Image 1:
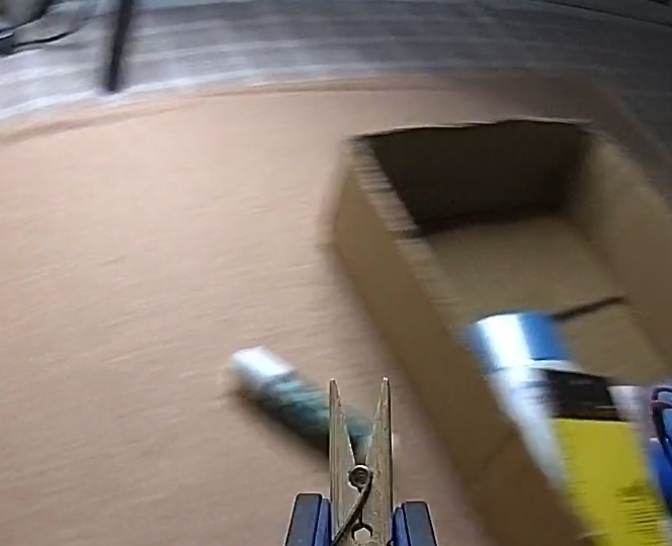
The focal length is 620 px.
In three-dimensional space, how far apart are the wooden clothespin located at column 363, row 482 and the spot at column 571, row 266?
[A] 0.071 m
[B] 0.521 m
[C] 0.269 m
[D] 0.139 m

C

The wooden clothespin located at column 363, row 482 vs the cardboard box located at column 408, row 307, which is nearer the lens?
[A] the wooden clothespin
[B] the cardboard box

A

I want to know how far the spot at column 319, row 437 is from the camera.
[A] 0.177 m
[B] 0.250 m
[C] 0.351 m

B

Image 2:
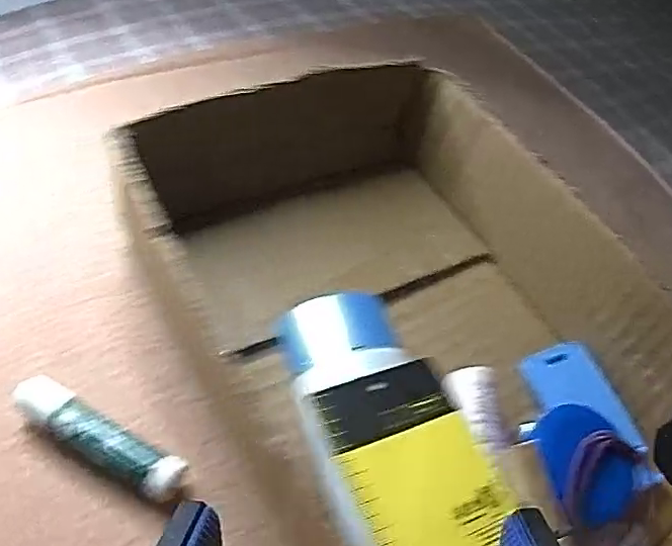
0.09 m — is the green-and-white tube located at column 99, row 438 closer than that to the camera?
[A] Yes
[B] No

B

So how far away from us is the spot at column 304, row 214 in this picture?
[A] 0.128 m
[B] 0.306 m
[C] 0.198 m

B

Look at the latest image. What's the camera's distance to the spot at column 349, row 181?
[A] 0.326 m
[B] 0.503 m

A

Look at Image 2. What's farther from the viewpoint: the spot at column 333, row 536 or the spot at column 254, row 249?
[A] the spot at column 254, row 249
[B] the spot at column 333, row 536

A

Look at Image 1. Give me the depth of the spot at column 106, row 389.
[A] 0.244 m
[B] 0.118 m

A

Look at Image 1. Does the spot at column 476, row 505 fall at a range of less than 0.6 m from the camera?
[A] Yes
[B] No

A

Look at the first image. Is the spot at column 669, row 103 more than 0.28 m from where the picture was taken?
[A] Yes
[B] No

A

